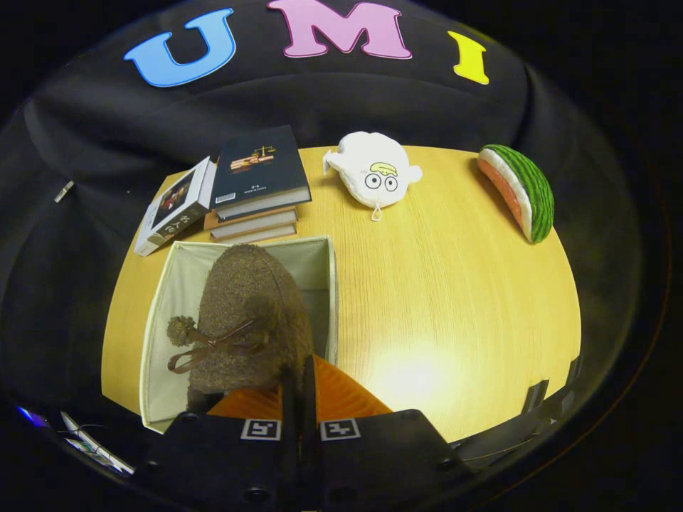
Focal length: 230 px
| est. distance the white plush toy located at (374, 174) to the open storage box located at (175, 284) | 37.8 centimetres |
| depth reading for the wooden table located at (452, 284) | 38.4 centimetres |
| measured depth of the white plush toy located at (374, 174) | 40.3 centimetres |
